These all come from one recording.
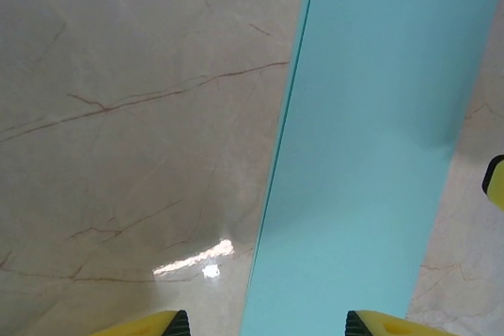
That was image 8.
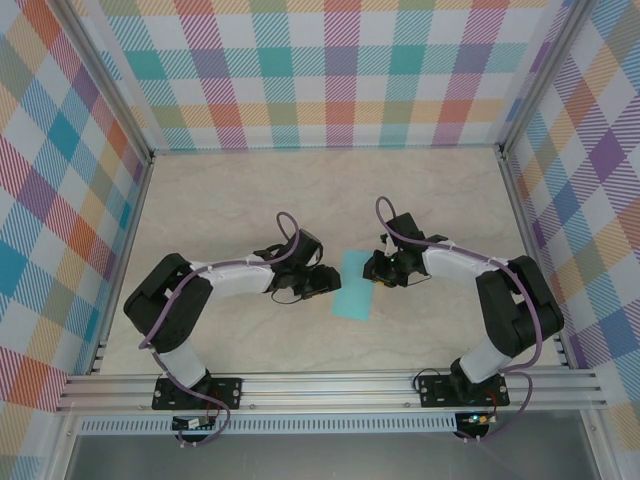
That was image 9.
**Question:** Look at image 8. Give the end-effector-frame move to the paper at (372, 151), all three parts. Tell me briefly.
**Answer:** 3.9 cm right, 2.6 cm up and 5.8 cm forward to reach the paper at (372, 151).

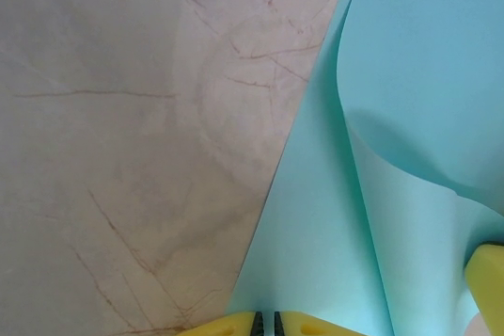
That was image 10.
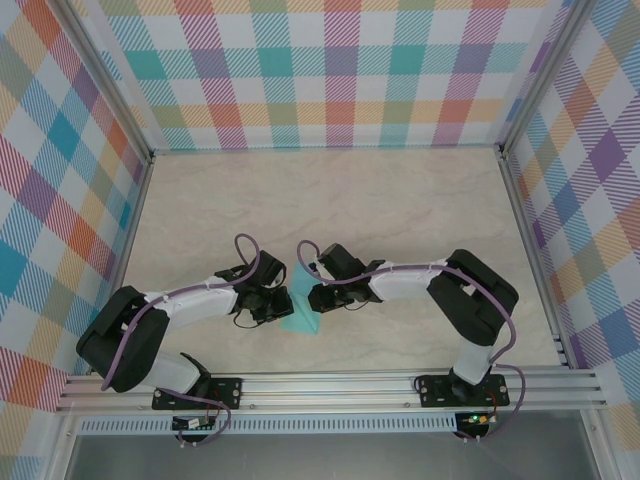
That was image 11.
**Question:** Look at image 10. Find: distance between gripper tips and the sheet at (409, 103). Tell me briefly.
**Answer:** About 6.5 cm.

